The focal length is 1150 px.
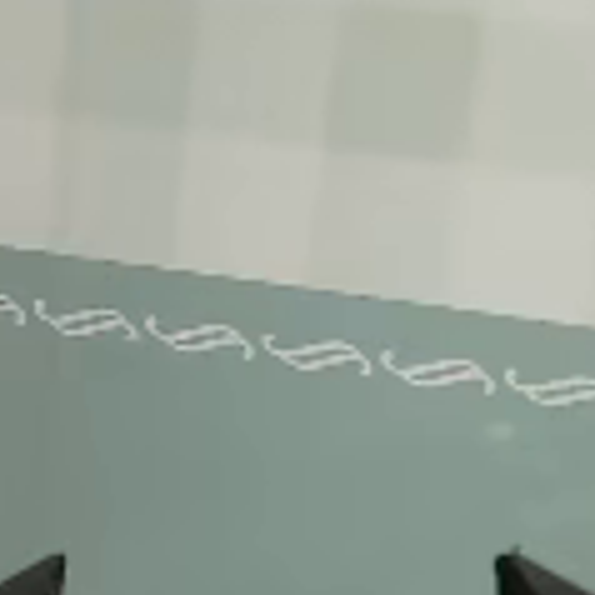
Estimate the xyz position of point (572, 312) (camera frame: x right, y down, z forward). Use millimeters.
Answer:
(76, 4, 321)

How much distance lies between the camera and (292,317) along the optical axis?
1.094ft

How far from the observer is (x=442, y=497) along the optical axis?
331 millimetres

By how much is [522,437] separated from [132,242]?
0.127 meters

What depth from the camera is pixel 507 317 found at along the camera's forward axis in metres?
0.324

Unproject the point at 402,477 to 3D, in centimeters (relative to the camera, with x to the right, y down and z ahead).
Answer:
(3.1, 5.3, 33.2)

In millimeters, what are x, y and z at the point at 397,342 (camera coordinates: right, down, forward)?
(29, 13, 329)

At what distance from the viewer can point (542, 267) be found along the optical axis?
1.053 feet

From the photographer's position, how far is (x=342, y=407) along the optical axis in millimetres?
333

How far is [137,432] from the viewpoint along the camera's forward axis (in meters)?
0.344

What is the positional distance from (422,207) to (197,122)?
6.9 centimetres

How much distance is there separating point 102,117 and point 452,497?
0.150m

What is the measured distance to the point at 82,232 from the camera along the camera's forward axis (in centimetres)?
34.1

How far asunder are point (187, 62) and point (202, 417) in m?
0.103

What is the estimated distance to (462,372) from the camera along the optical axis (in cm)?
32.7

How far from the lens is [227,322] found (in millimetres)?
337

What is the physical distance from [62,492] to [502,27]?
188 millimetres

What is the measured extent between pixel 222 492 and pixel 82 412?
0.049m
